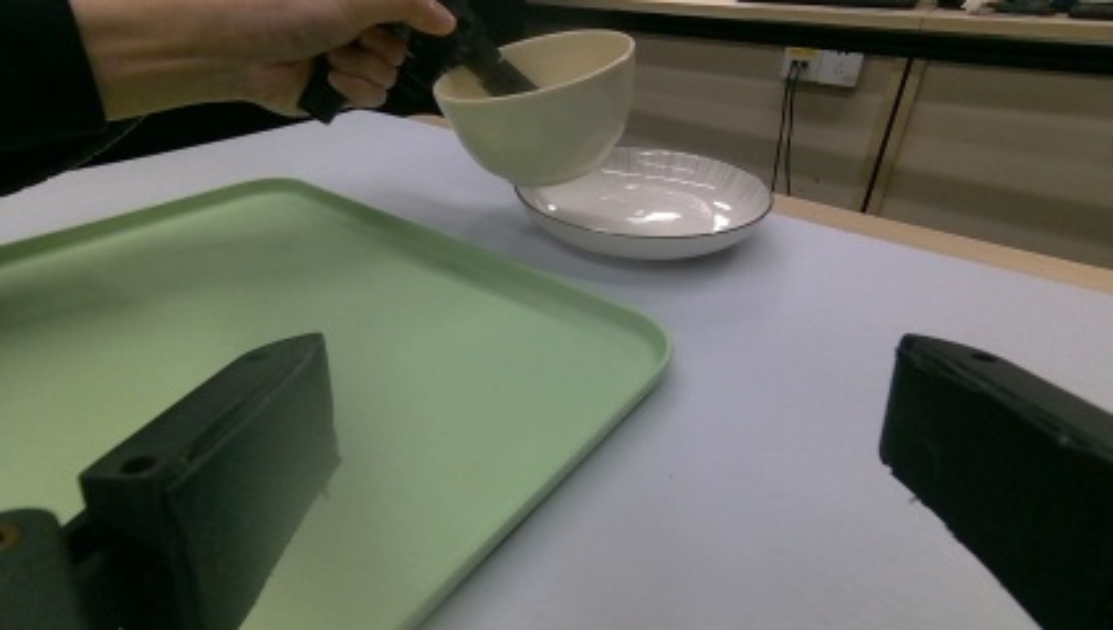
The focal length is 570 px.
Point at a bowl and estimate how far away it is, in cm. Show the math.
Position in the image: (539, 135)
Endpoints: (463, 144), (630, 74)
Apparent size = √((630 − 463)² + (144 − 74)²) = 181 px
True size ≈ 10.2 cm
Depth = focal length × true size / apparent size = 570 × 10.2 / 181 = 32.1 cm
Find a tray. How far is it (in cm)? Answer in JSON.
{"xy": [497, 366], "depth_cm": 27.1}
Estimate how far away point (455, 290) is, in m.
0.328
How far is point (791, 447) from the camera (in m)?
0.232
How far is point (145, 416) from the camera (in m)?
0.240
